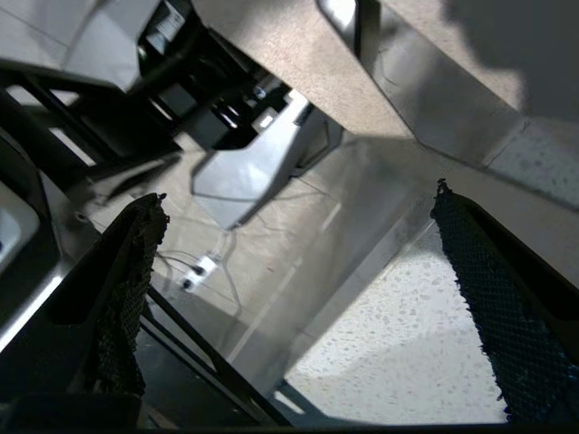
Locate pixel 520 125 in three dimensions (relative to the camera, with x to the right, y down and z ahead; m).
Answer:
(0.089, -0.036, 0.155)

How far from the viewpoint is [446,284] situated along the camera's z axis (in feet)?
0.684

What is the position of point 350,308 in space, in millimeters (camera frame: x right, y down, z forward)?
(36, 56, 239)

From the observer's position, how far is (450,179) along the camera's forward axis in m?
0.177

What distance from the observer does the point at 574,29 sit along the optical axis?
0.135 meters

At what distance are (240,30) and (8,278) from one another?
9.00 inches

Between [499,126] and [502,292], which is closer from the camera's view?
[502,292]

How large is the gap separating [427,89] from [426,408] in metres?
0.208

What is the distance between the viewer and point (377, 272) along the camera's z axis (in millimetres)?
223

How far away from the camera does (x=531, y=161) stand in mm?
162

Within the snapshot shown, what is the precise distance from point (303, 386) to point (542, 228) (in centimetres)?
19.8

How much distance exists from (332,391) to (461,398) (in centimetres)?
8.6

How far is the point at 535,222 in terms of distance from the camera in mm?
174

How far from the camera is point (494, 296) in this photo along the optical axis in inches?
3.75

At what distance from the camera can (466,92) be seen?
156 mm

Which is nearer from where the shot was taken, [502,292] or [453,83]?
[502,292]

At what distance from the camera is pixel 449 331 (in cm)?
22.3

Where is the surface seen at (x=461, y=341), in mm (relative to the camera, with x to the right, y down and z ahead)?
(97, 70, 224)

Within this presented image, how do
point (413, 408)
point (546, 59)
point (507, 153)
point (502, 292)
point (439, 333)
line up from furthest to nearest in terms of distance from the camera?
point (413, 408) > point (439, 333) > point (507, 153) > point (546, 59) > point (502, 292)

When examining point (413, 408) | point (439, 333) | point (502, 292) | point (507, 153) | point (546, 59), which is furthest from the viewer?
point (413, 408)

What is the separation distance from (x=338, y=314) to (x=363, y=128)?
0.128 m

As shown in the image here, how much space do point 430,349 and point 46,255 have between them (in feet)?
0.850

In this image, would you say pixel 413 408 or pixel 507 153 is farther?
pixel 413 408
